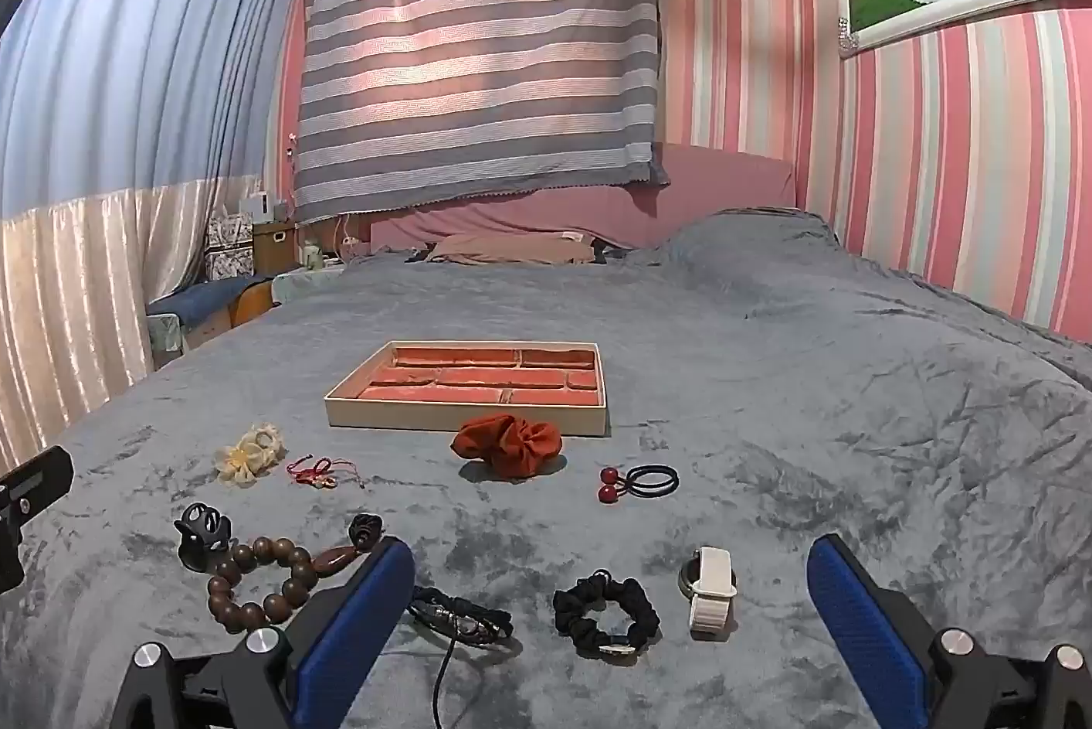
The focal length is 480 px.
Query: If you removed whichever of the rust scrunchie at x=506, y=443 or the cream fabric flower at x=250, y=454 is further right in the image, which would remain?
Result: The cream fabric flower.
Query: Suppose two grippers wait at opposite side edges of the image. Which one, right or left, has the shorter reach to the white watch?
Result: Right.
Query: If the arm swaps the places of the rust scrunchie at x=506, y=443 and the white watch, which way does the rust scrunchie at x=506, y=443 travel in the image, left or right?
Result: Right.
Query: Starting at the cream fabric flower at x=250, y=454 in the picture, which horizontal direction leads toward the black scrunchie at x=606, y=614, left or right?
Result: Right.
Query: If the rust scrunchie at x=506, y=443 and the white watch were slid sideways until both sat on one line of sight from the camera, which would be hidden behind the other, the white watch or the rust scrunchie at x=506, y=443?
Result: The rust scrunchie.
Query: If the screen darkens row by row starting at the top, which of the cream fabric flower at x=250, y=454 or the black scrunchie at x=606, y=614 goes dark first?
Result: The cream fabric flower.
